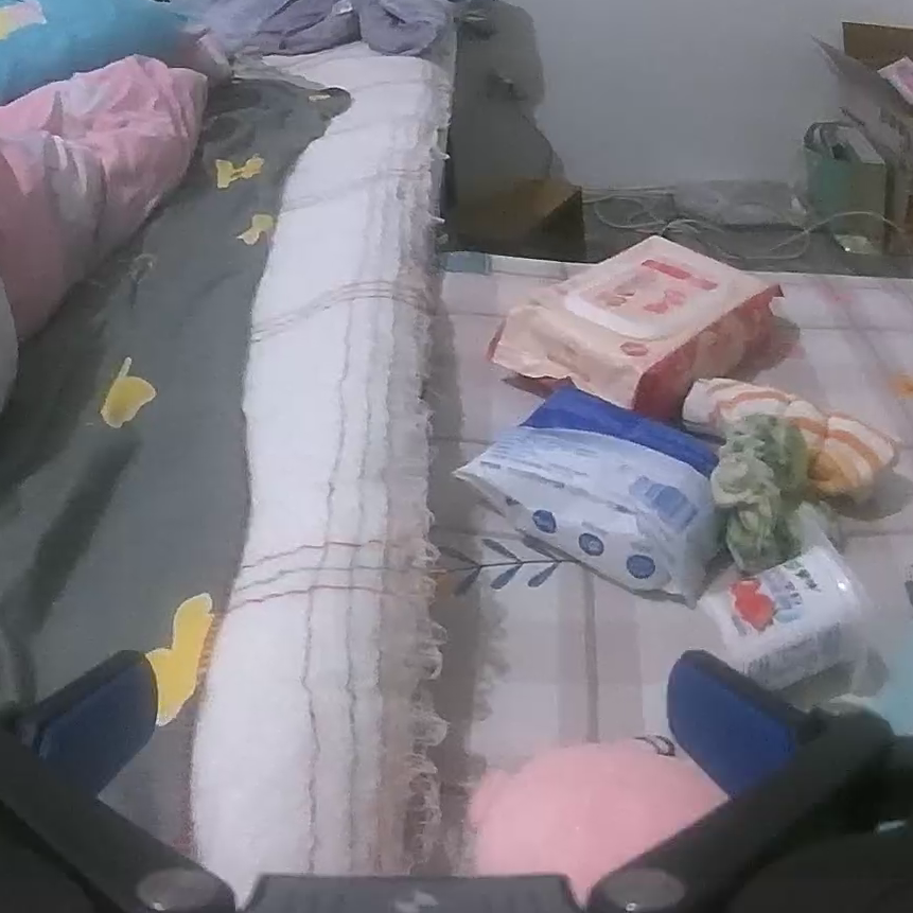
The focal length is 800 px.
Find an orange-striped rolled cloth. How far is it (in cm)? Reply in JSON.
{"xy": [820, 431], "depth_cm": 39.5}
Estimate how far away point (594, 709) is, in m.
0.33
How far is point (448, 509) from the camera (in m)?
0.43
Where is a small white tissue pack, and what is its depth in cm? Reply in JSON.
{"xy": [793, 611], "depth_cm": 29.9}
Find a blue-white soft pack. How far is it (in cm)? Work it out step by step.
Position in the image: (602, 499)
Opposite edges: (497, 438), (717, 537)
Apparent size = √((717 − 497)² + (537 − 438)²) = 241 px
True size ≈ 12.3 cm
Distance from the camera = focal length × true size / apparent size = 800 × 12.3 / 241 = 40.8 cm
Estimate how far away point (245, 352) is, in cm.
51.1
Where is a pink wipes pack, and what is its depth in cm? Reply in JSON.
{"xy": [639, 314], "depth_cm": 47.6}
